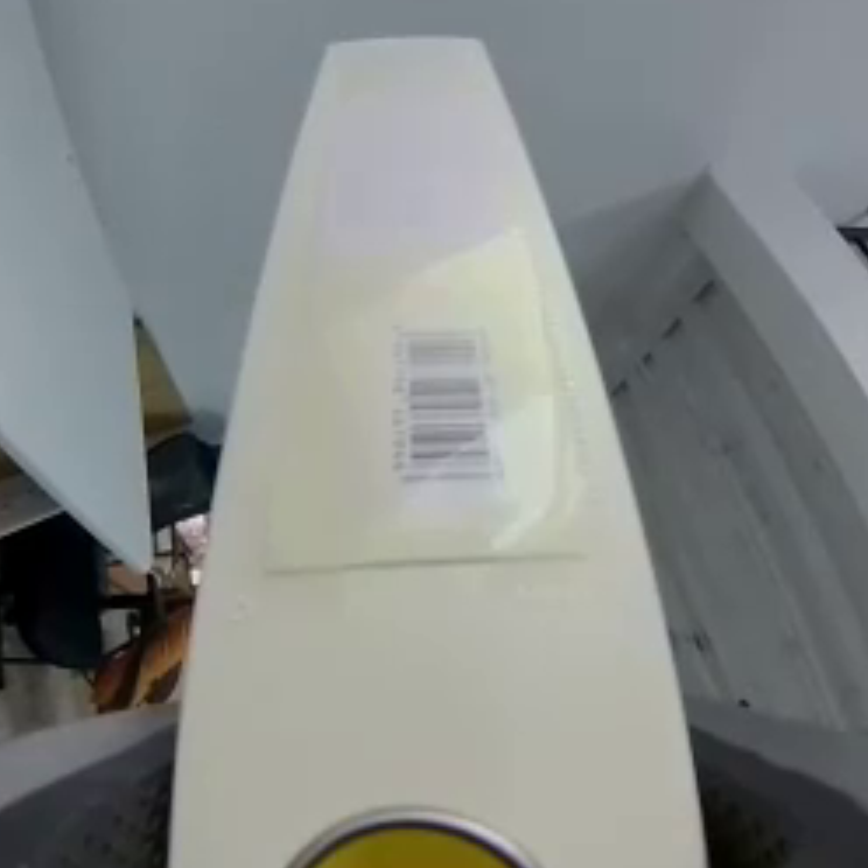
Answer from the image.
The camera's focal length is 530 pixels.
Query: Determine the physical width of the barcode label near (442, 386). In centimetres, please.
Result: 2.0 cm
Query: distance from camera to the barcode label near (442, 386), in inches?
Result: 4.4 in
